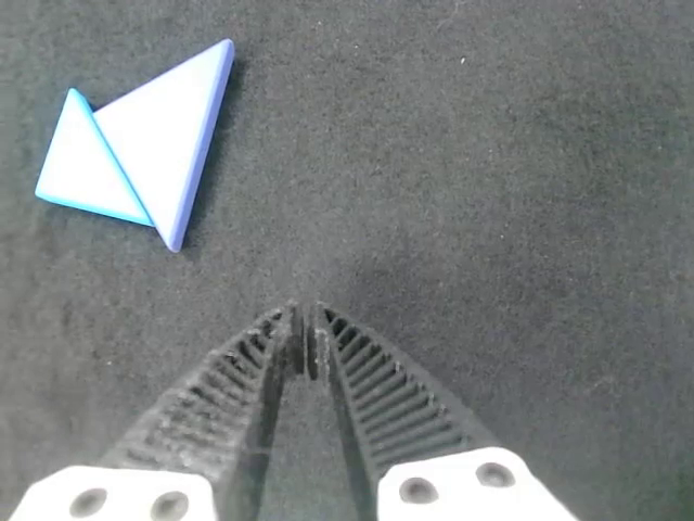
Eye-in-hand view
For the log: distance between the purple triangle seen at (166, 132) and the point at (201, 259), in millimeters? Roughly is fine.
=> 40
From where this photo was taken, how far away is the point at (264, 388), in millimeters? Roughly is fine.
=> 101
How far is the blue triangle seen at (81, 175) from the point at (216, 333), in millimeters? Roughly is fine.
=> 62
camera to the blue triangle seen at (81, 175) distance pls
[millimeters] Roughly is fine.
=> 146
